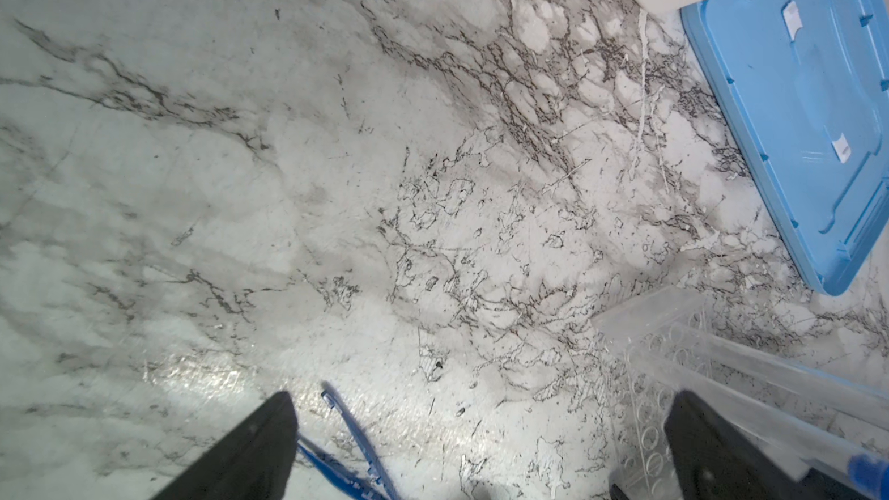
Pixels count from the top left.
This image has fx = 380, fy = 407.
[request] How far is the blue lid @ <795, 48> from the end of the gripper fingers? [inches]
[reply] It measures 17.0 in.
